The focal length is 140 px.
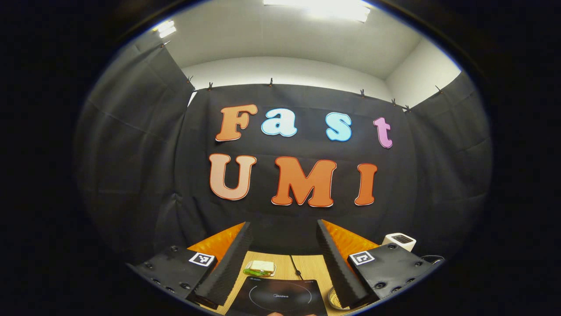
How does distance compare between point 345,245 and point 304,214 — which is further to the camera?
point 304,214

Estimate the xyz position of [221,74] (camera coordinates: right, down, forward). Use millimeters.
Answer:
(-1113, -1821, 2014)

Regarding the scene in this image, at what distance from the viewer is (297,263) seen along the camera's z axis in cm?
54.9

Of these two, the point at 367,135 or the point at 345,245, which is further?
the point at 367,135

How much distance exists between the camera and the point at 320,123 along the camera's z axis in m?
0.807

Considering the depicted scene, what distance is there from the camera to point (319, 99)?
0.871 m

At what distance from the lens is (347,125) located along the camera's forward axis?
78.6 cm

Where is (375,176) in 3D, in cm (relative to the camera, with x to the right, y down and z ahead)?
(56.8, 11.6, 69.2)

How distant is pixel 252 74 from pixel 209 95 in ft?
4.908

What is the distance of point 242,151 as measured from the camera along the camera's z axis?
0.808m

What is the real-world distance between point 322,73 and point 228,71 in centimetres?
171.7

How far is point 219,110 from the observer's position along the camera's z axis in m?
0.899

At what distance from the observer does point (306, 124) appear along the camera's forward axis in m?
0.816

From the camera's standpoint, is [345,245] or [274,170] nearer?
[345,245]

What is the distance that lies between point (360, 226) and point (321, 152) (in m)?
0.587

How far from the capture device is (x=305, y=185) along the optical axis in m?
0.732

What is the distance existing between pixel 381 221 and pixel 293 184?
0.667 meters

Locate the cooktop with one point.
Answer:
[280,296]
